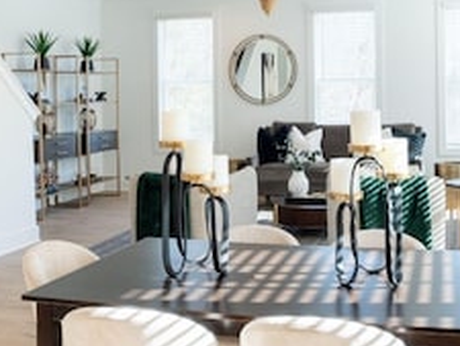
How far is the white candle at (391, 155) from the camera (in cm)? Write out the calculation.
Opposite edges: (393, 136), (393, 178)
Actual span ≈ 13.9 cm
Span in pixels = 178 - 136 = 42 px
Focal length ≈ 730 px
Distance from the camera = focal length * actual span / span in pixels = 730 * 13.9 / 42 = 241.6 cm
